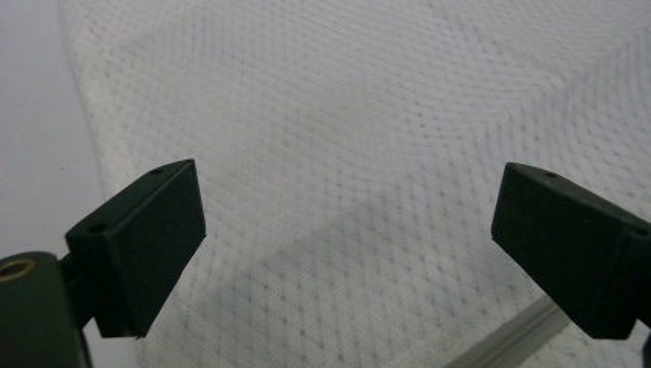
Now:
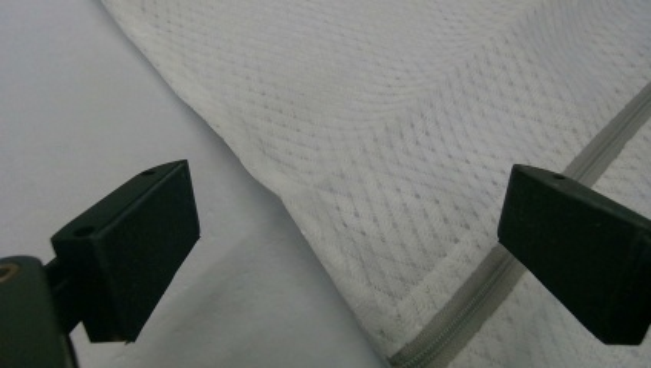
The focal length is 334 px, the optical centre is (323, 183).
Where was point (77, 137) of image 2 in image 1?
[269, 86]
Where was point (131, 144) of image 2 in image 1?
[313, 99]
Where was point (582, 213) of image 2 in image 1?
on the gripper
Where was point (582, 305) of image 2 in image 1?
on the gripper
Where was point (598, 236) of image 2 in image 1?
on the gripper
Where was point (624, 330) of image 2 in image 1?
on the gripper
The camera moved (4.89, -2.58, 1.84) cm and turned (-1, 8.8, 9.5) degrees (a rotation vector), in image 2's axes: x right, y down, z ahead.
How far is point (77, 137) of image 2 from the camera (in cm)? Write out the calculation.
Same point in image 1: (269, 86)
Lens distortion: small
Corrected for the turn = (269, 86) rotated by (1, -8.8, -9.5) degrees = (198, 91)
Shift in x = 198 - 77 = 121 px
Pixels from centre = 198 - 323 = -125 px
Depth = (focal length × move right - pixels from centre × move ahead) / shift = (334 × 4.89 - (-125) × 1.84) / 121 = (1633.26 - (-230)) / 121 = 1863.26 / 121 = 15.4 cm
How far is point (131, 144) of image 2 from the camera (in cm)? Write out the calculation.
Same point in image 1: (313, 99)
Lens distortion: small
Corrected for the turn = (313, 99) rotated by (1, -8.8, -9.5) degrees = (246, 98)
Shift in x = 246 - 131 = 115 px
Pixels from centre = 246 - 323 = -77 px
Depth = (focal length × move right - pixels from centre × move ahead) / shift = (334 × 4.89 - (-77) × 1.84) / 115 = (1633.26 - (-141.68)) / 115 = 1774.94 / 115 = 15.4 cm
